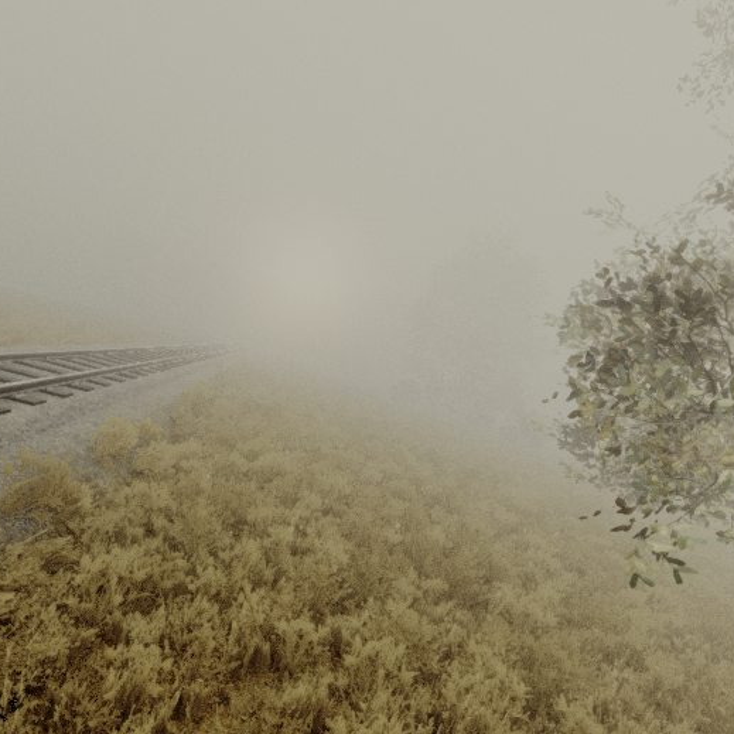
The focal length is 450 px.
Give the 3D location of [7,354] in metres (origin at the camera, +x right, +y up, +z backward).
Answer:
(-7.94, 0.26, -9.57)

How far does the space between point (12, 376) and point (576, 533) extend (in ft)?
44.2

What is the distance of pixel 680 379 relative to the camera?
5.18 m

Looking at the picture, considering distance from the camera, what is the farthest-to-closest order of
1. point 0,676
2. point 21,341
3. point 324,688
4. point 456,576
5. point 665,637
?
point 21,341
point 665,637
point 456,576
point 324,688
point 0,676

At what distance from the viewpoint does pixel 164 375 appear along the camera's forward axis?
15.2 m

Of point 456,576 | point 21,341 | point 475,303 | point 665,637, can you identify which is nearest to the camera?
point 456,576

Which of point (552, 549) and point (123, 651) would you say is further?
point (552, 549)

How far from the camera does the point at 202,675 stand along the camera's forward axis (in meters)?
3.35

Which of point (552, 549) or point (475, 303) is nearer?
point (552, 549)

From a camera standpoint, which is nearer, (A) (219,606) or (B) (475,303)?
(A) (219,606)

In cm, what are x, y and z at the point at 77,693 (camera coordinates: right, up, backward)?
(-201, -228, -289)

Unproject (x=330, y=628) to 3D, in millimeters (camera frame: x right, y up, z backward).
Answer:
(-388, -2745, -4544)

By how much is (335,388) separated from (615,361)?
3401 centimetres

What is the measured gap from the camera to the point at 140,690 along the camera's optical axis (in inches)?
115

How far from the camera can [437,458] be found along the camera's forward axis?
15894 millimetres

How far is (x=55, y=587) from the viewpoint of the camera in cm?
381

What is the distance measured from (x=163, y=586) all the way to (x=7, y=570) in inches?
49.5

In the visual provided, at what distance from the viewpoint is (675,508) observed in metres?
5.33

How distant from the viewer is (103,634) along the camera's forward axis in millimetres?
3722

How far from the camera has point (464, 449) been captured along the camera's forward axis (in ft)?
76.5
